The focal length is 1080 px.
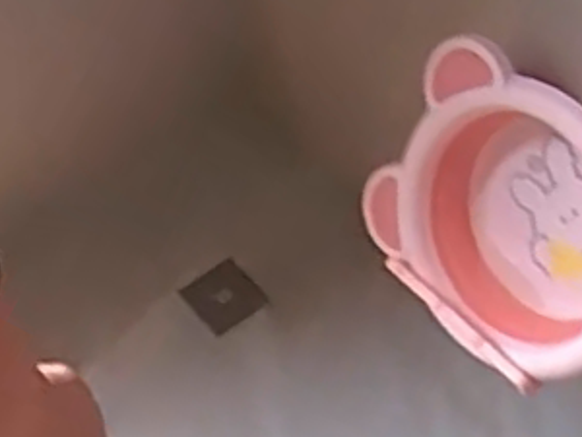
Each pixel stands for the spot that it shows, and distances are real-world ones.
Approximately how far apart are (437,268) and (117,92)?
496 mm

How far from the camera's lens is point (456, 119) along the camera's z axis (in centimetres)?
110.2

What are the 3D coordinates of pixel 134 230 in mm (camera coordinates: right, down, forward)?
(-209, 16, 1472)

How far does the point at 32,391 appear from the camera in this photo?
1.991 ft

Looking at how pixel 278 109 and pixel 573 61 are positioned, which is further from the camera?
pixel 278 109

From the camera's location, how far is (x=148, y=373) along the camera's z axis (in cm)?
146.3

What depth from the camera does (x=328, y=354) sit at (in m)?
1.47

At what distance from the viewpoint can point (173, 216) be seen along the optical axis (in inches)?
57.75

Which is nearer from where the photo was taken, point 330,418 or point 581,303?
point 581,303

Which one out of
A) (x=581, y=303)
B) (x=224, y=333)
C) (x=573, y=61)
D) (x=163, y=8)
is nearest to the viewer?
(x=573, y=61)

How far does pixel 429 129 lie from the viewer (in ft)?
3.74

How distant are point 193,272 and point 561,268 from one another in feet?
1.87

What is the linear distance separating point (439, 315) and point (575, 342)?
0.16m

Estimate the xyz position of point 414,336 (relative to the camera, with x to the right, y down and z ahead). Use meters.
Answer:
(0.163, 0.157, 1.431)

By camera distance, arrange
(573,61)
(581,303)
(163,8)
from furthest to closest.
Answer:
(163,8), (581,303), (573,61)

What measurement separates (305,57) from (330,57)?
3.4 cm

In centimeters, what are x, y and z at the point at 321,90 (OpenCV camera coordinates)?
(3.6, -15.1, 127.9)

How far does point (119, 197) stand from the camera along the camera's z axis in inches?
57.46

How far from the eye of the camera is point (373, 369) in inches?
56.73

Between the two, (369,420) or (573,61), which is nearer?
(573,61)

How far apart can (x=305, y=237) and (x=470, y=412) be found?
12.80 inches

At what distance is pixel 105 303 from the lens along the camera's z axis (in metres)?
1.48

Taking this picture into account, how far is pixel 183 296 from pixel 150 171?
19.1 cm
